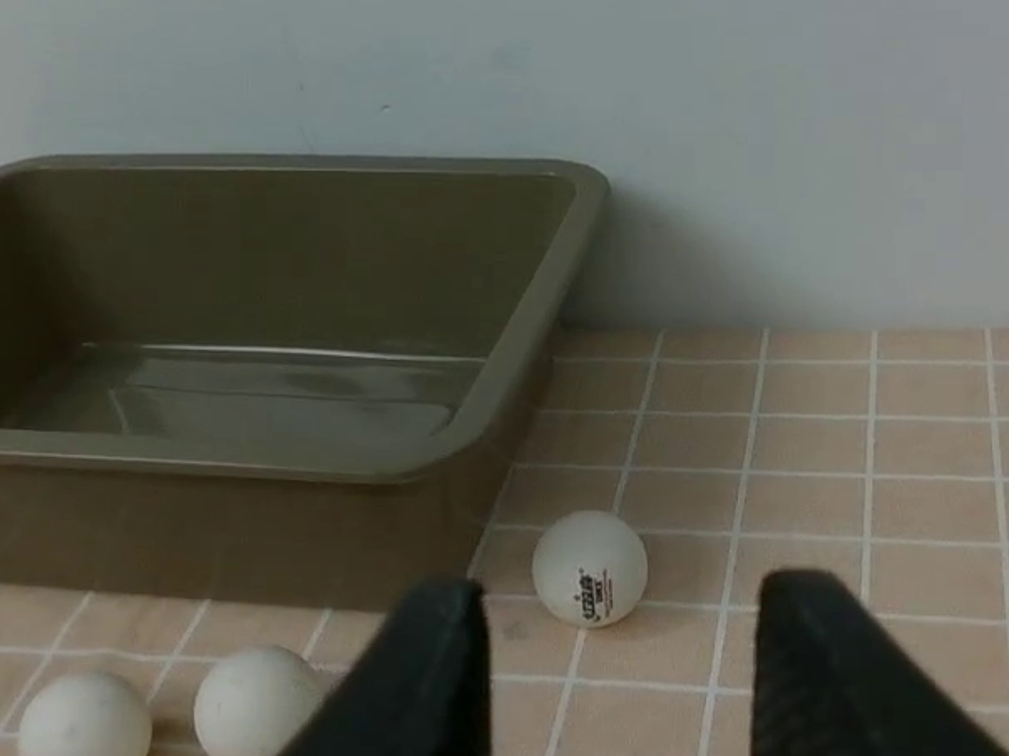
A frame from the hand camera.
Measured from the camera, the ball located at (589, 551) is 511 millimeters away.
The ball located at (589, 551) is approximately 39 millimeters in width.
